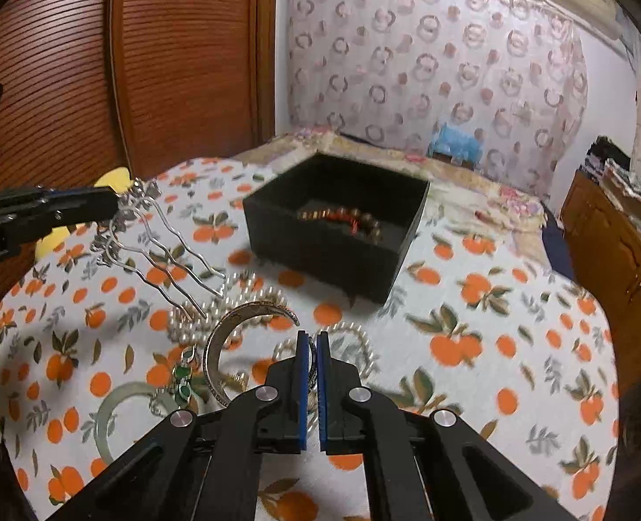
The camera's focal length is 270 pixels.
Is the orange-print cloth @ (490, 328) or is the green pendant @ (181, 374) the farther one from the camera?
The orange-print cloth.
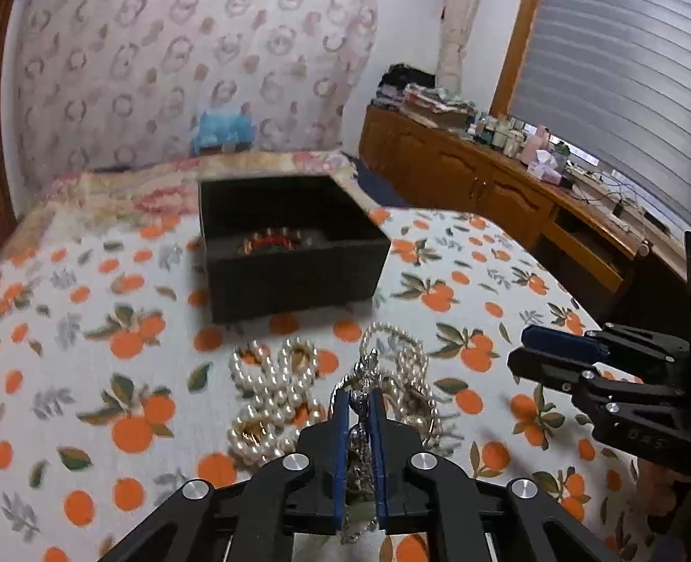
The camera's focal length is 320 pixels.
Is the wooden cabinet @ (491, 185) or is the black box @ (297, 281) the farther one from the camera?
The wooden cabinet.
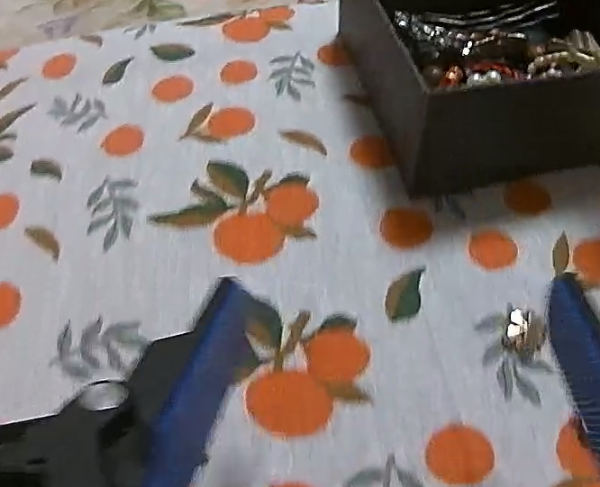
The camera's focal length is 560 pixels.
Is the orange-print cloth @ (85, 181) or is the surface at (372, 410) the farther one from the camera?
The orange-print cloth @ (85, 181).
